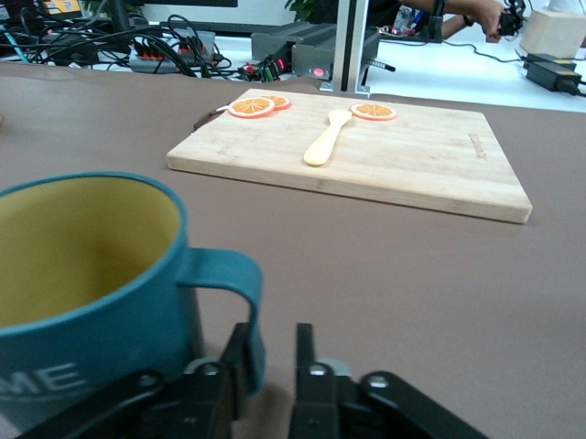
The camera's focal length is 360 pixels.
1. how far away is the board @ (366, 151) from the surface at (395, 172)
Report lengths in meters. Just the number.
0.05
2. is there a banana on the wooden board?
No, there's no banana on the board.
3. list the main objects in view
mug, board, spoon, orange slices, cables, gripper
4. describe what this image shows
A gripper is next to a blue mug with a yellow inside, with a wooden board holding a small spoon and orange slices behind it, and cables and a person's arm in the background.
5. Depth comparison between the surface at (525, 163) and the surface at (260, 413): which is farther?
surface at (525, 163)
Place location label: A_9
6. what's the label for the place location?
A_9
